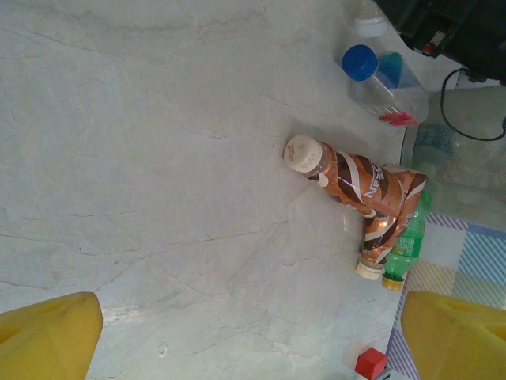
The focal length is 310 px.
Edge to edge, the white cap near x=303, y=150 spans 3.3 cm.
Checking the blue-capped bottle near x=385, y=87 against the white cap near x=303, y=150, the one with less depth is the white cap.
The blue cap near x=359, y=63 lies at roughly 29.9 cm from the camera.
